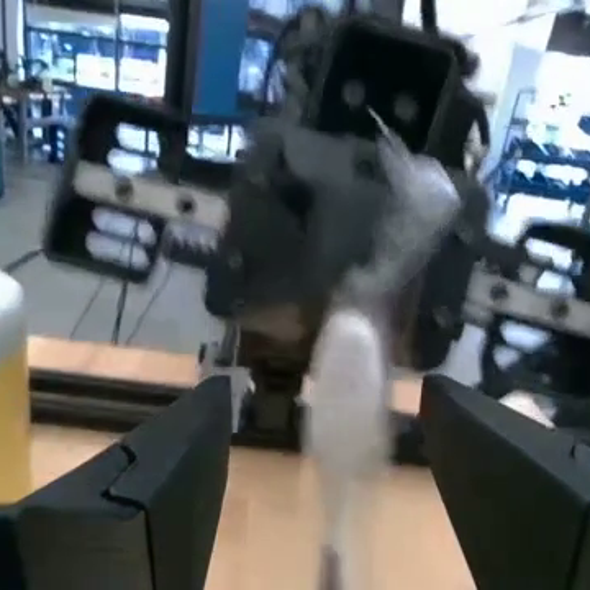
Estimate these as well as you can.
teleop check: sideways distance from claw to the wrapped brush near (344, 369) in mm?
right 2 mm
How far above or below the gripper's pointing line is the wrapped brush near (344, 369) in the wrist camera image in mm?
up 12 mm
